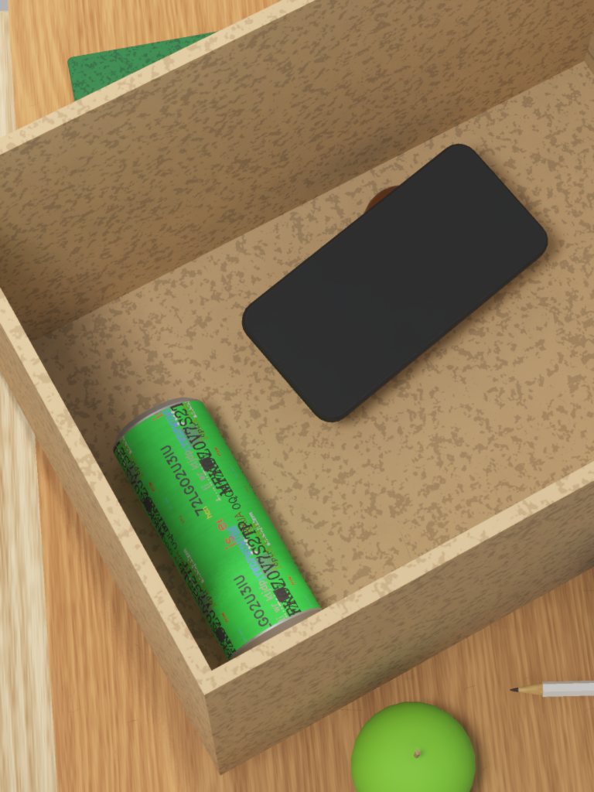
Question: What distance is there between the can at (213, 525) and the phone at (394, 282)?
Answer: 16.1 cm.

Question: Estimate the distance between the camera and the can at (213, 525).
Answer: 99.2 cm.

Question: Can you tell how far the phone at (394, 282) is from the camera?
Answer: 104.2 cm.

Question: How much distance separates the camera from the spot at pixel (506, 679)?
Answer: 102.5 cm.

